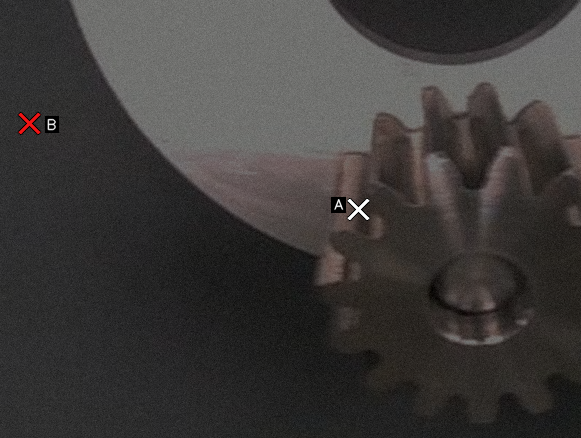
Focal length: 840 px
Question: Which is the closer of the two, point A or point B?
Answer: Point A is closer.

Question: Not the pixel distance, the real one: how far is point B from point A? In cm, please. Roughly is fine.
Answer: Roughly 7 cm in a straight line.

